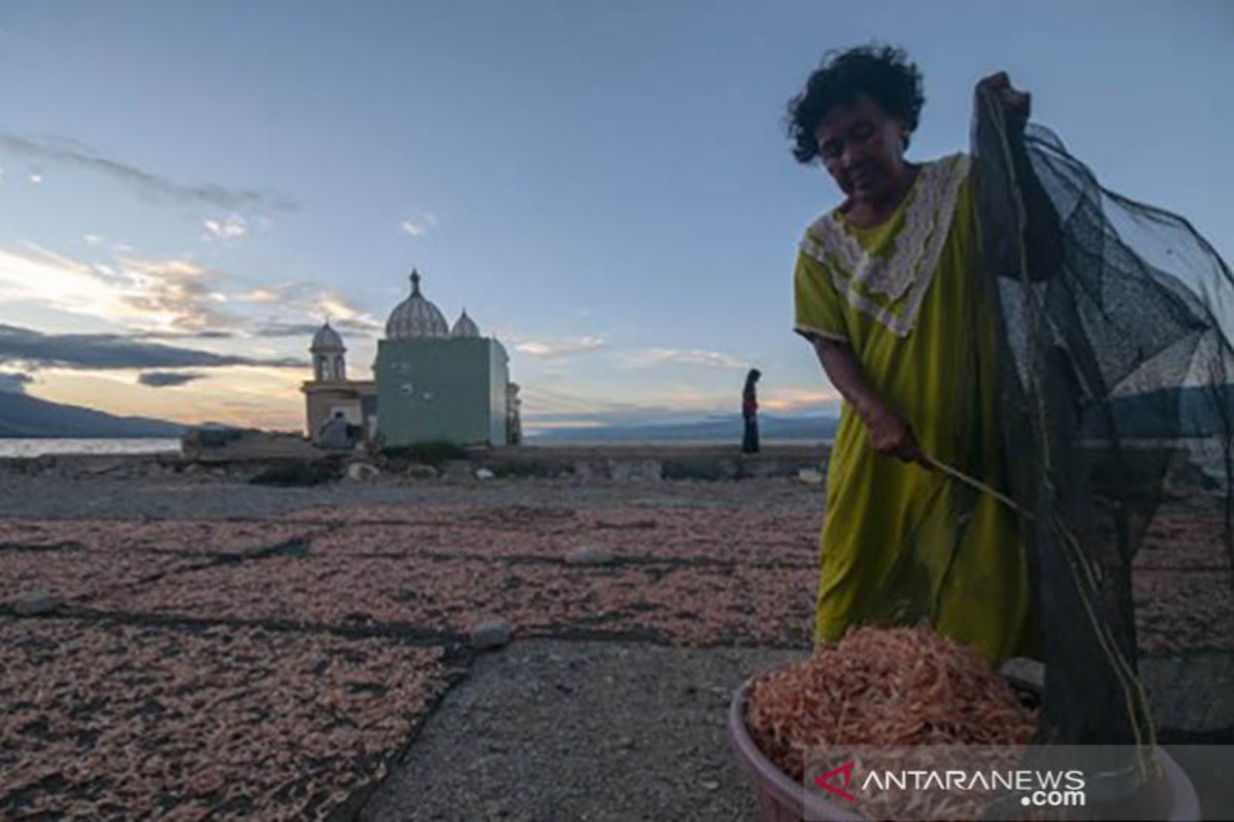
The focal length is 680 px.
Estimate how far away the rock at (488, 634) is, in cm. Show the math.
Endpoints: (468, 634), (513, 634)
True size ≈ 22.8 cm
Size in pixels = 513 − 468 = 45 px
Distance = focal length × true size ÷ size in pixels = 680 × 22.8 ÷ 45 = 344.5 cm
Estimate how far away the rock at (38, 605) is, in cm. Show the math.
Endpoints: (9, 606), (60, 602)
True size ≈ 30.6 cm
Size in pixels = √((60 − 9)² + (606 − 602)²) = 51 px
Distance = focal length × true size ÷ size in pixels = 680 × 30.6 ÷ 51 = 408.0 cm
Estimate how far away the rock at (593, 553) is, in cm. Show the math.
Endpoints: (565, 554), (614, 554)
True size ≈ 40.1 cm
Size in pixels = 614 − 565 = 49 px
Distance = focal length × true size ÷ size in pixels = 680 × 40.1 ÷ 49 = 556.5 cm
